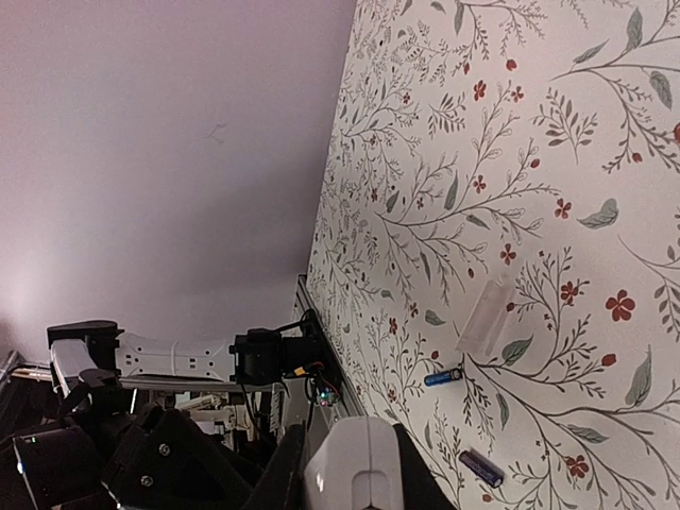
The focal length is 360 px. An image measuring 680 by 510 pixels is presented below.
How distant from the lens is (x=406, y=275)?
363 millimetres

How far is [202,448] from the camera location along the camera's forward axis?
157mm

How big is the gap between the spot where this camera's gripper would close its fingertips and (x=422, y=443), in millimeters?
261

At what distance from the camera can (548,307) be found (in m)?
0.195

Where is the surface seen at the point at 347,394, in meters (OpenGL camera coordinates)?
(0.009, -0.200, -0.488)

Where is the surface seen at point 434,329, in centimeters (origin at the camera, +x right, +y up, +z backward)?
(8.2, -6.8, -31.2)

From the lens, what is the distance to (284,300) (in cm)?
79.6

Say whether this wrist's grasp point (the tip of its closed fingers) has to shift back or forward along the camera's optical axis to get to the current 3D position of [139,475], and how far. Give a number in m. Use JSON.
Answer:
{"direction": "forward", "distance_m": 0.053}

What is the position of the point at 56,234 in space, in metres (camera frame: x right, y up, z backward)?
(-0.586, 0.039, -0.587)

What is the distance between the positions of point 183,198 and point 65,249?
0.291 metres

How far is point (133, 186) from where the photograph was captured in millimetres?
609

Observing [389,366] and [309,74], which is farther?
[309,74]

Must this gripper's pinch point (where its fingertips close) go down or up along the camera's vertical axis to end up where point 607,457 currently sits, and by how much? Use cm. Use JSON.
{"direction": "down", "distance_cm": 5.7}

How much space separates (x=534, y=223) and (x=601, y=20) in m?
0.139

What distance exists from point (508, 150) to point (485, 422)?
0.652 feet

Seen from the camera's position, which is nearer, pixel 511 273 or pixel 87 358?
pixel 511 273

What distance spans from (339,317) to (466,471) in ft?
1.063

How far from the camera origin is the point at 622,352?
0.143m

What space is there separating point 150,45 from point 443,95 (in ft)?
1.759

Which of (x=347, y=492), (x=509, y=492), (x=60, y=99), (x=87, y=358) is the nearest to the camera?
(x=347, y=492)

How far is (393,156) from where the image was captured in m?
0.402

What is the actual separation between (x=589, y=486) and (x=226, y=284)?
0.715m

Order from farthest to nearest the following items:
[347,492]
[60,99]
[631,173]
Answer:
[60,99]
[631,173]
[347,492]

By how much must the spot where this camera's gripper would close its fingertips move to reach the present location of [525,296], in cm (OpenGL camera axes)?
(11.8, 2.4, -12.2)

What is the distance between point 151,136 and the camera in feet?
1.918

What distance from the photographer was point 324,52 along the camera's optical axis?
24.09 inches

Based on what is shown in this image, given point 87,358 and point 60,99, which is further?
point 60,99
